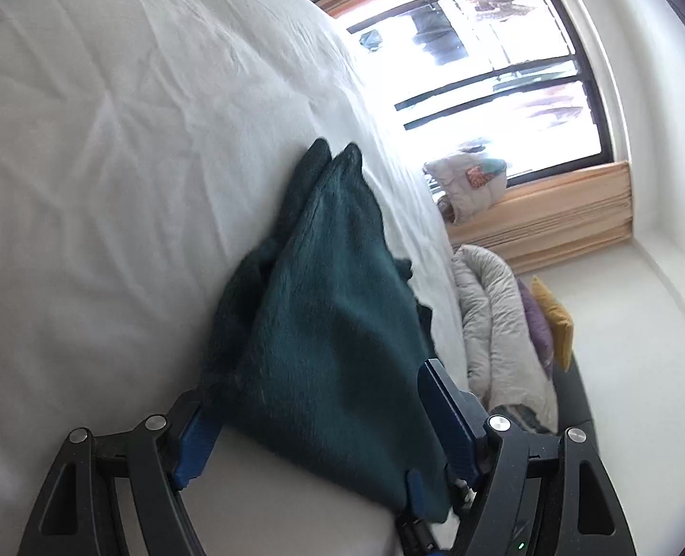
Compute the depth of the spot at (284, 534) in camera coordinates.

~14.4 cm

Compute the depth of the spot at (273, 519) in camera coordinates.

~14.3 cm

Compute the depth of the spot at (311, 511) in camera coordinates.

~17.1 cm

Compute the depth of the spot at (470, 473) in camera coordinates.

~6.5 cm

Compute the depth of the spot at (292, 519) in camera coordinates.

~15.4 cm

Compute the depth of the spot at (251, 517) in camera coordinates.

~13.1 cm

